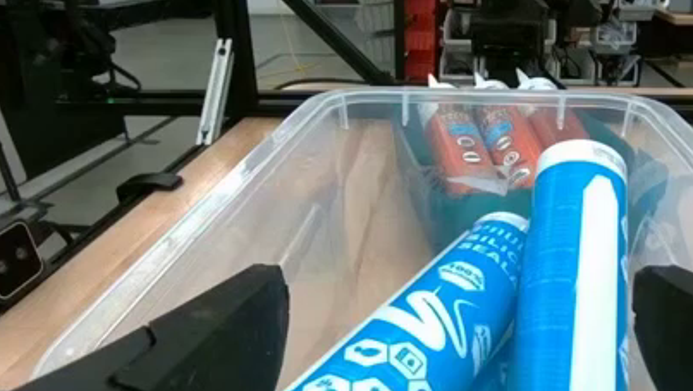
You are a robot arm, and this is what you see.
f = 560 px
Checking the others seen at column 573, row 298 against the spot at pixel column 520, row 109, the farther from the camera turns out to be the spot at pixel column 520, row 109.
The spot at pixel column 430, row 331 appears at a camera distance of 194 mm.
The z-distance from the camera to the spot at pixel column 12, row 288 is 413 mm.
